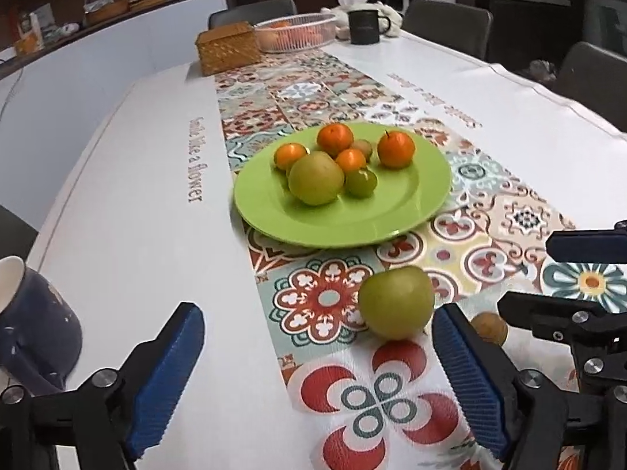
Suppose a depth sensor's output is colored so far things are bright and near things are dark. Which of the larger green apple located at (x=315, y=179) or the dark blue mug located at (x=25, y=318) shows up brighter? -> the larger green apple
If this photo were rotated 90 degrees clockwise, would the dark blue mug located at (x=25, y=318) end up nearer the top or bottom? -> top
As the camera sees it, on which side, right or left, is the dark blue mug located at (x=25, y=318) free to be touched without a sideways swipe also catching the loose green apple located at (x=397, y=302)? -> left
